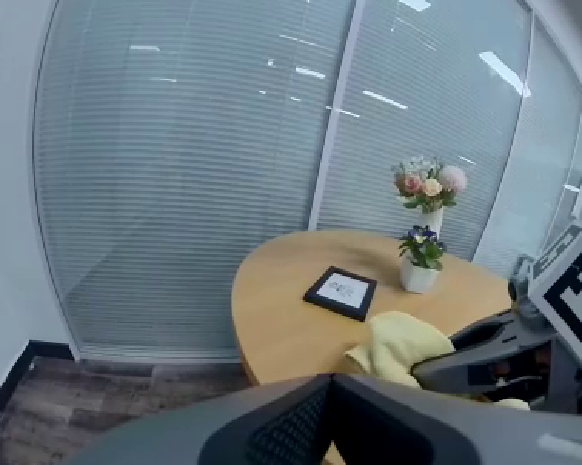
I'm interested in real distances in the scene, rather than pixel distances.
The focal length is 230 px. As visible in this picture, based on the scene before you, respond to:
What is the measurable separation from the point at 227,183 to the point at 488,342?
81.4 centimetres

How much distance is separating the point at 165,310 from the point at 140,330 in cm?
17.4

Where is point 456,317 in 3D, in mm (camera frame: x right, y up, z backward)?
(335, -170, -376)

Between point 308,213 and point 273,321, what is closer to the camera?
point 273,321

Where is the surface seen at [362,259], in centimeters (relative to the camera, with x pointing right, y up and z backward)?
(19.8, -7.3, -62.0)

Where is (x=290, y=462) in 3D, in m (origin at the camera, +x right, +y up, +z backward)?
(-0.004, -0.076, -0.056)

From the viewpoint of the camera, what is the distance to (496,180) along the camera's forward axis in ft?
3.362

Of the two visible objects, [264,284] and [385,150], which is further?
[385,150]

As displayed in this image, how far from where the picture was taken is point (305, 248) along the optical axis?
2.088 feet

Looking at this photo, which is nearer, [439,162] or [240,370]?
[439,162]

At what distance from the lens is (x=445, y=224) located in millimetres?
1039

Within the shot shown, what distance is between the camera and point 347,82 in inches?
30.40

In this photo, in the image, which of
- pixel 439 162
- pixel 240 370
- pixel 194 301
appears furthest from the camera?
pixel 240 370

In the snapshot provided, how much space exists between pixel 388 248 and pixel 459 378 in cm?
66.5

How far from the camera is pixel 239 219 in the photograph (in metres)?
0.850

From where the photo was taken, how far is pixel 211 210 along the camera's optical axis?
821mm

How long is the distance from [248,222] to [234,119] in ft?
1.165

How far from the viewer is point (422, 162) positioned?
1.563ft

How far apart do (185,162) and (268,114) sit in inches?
12.33

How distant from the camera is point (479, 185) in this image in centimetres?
101.1

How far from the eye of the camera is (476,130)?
0.907m

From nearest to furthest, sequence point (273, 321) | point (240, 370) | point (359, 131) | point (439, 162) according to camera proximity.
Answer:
1. point (273, 321)
2. point (439, 162)
3. point (359, 131)
4. point (240, 370)

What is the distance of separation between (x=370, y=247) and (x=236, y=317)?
545mm
